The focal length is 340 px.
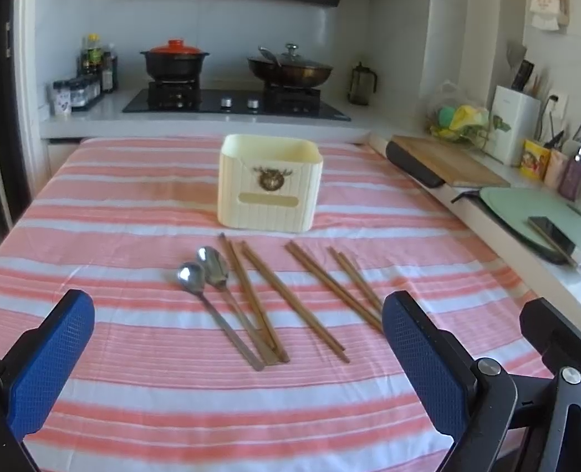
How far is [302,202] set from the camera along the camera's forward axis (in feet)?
1.80

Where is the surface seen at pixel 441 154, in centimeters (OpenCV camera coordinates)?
(42.1, -20.8, 85.9)

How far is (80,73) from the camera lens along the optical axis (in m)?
1.03

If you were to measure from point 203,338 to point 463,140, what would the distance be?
1.09 metres

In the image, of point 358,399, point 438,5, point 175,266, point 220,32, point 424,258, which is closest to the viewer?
point 358,399

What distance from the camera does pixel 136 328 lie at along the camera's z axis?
353 mm

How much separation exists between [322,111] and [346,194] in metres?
0.58

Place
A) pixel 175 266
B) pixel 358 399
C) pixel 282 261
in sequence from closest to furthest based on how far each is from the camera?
pixel 358 399 → pixel 175 266 → pixel 282 261

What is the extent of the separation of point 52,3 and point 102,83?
1.498 feet

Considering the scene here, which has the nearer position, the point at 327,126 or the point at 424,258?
the point at 424,258

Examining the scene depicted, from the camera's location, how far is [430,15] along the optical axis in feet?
3.15

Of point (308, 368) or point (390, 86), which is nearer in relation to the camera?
point (308, 368)

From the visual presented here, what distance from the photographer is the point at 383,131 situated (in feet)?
3.53

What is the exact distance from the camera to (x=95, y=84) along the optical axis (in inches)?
39.03

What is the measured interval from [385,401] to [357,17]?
1584 millimetres

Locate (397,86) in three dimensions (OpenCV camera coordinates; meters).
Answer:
(0.447, -0.581, 1.236)

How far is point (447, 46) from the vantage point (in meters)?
1.04

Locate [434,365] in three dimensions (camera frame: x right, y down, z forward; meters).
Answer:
(0.040, 0.036, 0.083)

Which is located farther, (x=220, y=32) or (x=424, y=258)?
(x=220, y=32)

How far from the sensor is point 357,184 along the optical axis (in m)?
0.78

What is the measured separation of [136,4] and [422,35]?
116.0 centimetres

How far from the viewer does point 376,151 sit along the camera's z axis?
1.03 meters

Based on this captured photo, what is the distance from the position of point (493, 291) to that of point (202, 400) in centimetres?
47.1
